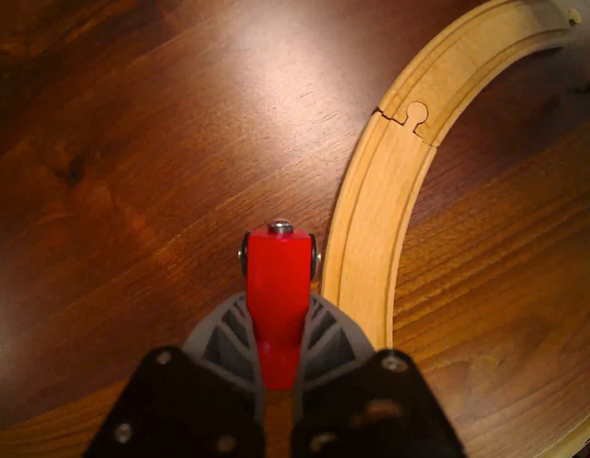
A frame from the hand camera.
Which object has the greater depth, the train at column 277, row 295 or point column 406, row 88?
Point column 406, row 88.
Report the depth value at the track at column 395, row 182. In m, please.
0.163 m.
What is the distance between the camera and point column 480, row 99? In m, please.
0.172 m.
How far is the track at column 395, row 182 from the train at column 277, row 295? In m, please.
0.093 m.
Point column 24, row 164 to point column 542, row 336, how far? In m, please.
0.359 m.
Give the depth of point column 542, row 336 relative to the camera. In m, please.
0.184 m.
